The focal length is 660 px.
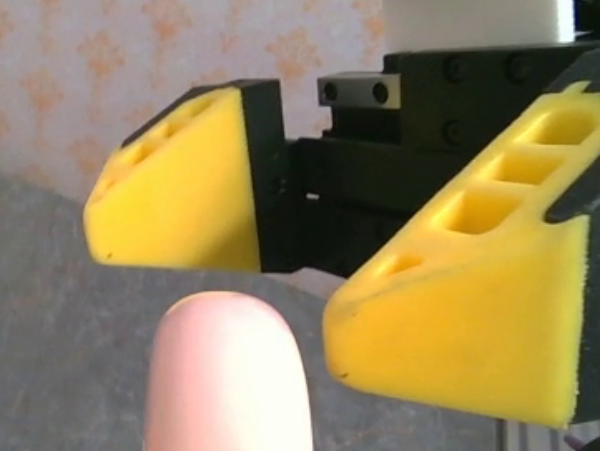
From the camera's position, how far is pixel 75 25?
2.369 ft

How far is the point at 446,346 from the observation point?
9.9 centimetres

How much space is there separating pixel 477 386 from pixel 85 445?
41.6 cm

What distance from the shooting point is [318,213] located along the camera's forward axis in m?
0.21

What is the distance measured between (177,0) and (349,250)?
55.4cm

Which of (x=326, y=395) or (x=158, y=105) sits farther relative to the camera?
(x=158, y=105)

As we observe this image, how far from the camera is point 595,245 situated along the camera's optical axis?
0.313 ft

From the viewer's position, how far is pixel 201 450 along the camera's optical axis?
0.220 feet

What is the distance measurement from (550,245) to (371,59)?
0.60 metres

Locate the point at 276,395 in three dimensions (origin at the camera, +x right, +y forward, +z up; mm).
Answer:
(-3, 72, -19)

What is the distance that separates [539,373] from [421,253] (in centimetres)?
2.4

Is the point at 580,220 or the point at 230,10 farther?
the point at 230,10

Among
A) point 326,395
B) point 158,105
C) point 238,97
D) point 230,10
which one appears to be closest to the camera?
point 238,97

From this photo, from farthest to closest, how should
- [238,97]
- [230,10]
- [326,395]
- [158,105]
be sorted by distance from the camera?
1. [158,105]
2. [230,10]
3. [326,395]
4. [238,97]

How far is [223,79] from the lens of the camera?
0.71 m

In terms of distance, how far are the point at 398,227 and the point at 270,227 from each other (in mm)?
40

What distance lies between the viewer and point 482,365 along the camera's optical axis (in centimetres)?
9.9

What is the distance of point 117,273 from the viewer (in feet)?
2.11

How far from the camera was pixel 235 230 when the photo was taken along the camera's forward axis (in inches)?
7.78

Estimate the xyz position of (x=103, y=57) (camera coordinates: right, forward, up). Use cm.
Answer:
(-21.9, 72.9, 18.7)

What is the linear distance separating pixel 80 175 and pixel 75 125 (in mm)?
62

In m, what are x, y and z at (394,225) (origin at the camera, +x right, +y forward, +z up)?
(0.026, 0.192, 0.000)
